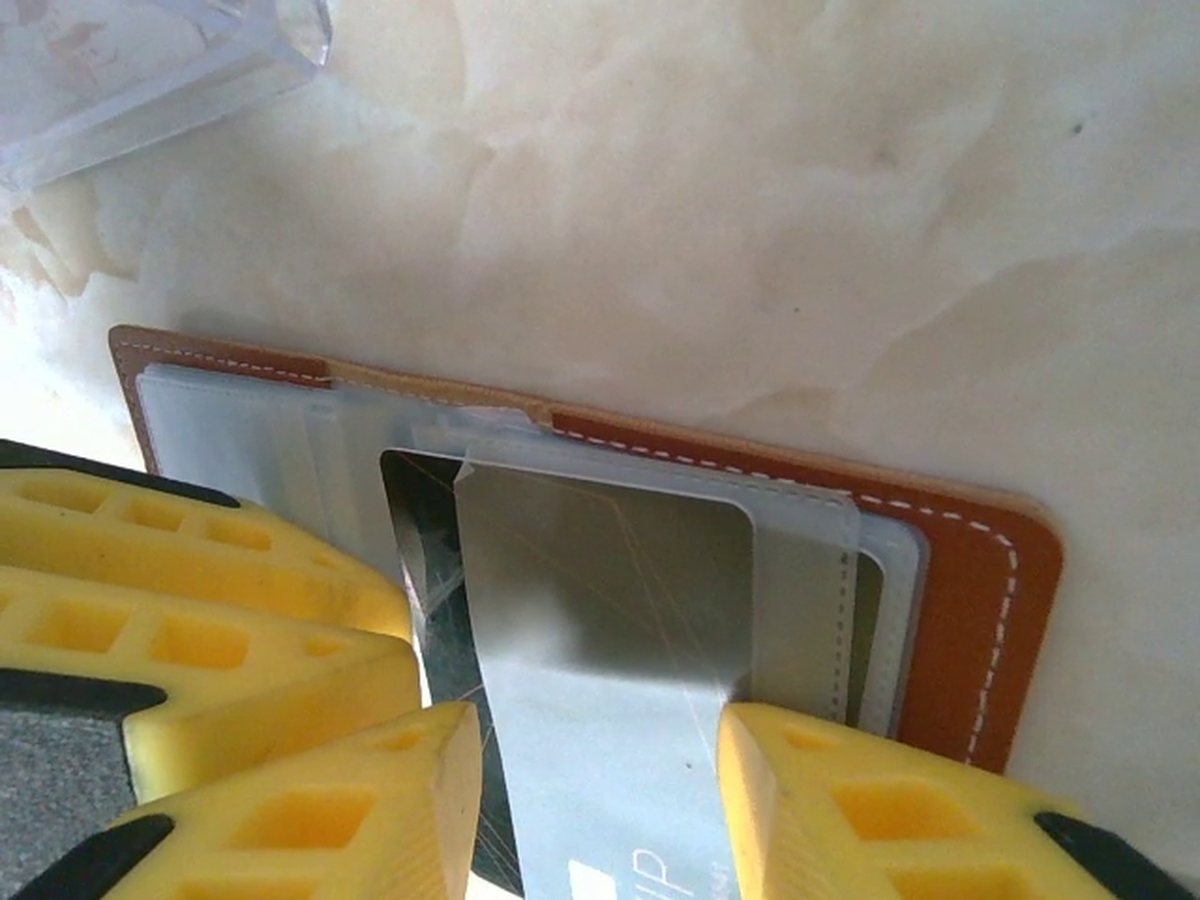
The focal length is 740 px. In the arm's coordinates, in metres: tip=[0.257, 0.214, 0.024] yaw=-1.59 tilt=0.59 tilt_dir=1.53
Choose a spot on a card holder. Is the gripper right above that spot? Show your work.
Card holder: at (975, 619)
Where the gripper would land: (639, 697)
Gap right in the image ~ 0.037 m
Gap up in the image ~ 0.024 m
Image right, in the arm's axes = (cos(yaw), sin(yaw)) = (cos(-1.59), sin(-1.59)) = (-0.019, -1.000)
Image up, in the arm's axes = (-sin(yaw), cos(yaw)) = (1.000, -0.019)
Move = gap right * image right + gap up * image up = 0.037 * (-0.019, -1.000) + 0.024 * (1.000, -0.019) = (0.023, -0.037) m
Goal = tip + move = (0.257, 0.214) + (0.023, -0.037) = (0.280, 0.177) m
Distance to move = sqrt(0.023**2 + (-0.037)**2) = 0.044 m
Lined up (within 0.02 m)? 0.044 >= 0.02, so no
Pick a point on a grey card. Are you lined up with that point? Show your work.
Grey card: at (610, 600)
Where the gripper would land: (639, 697)
Gap right in the image ~ -0.004 m
Gap up in the image ~ 0.014 m
Image right, in the arm's axes = (cos(yaw), sin(yaw)) = (cos(-1.59), sin(-1.59)) = (-0.019, -1.000)
Image up, in the arm's axes = (-sin(yaw), cos(yaw)) = (1.000, -0.019)
Move = gap right * image right + gap up * image up = -0.004 * (-0.019, -1.000) + 0.014 * (1.000, -0.019) = (0.014, 0.004) m
Goal = tip + move = (0.257, 0.214) + (0.014, 0.004) = (0.271, 0.218) m
Distance to move = sqrt(0.014**2 + 0.004**2) = 0.015 m
Lined up (within 0.02 m)? 0.015 < 0.02, so yes
